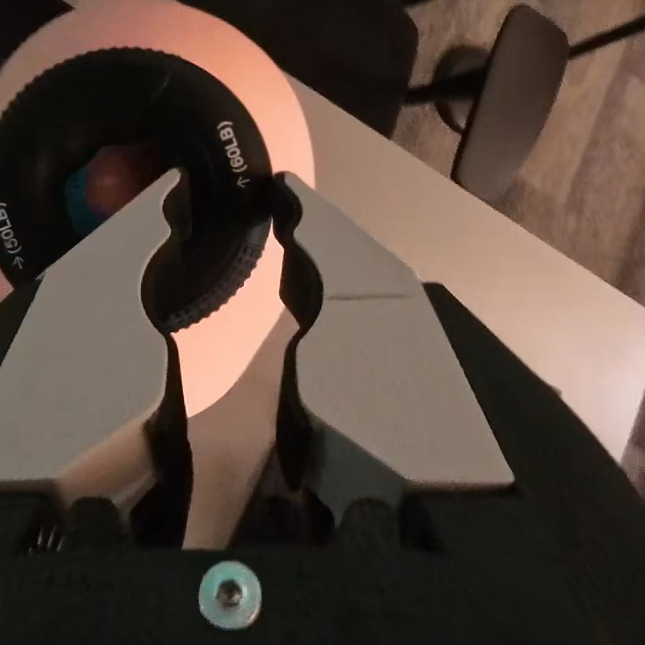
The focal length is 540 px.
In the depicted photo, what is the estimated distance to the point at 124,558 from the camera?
56 millimetres

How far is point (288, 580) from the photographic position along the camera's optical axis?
2.23 inches

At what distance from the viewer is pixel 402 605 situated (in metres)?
0.057

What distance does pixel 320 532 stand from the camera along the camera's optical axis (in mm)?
529

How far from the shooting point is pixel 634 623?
63mm

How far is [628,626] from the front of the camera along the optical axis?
6.3cm

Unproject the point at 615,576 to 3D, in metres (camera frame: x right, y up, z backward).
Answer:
(0.029, -0.024, -0.067)

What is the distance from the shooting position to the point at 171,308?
136mm

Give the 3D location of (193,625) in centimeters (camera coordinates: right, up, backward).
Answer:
(-1.3, -2.6, -5.3)

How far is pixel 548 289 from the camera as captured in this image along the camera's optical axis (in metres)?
0.689

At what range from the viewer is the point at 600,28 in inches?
63.54
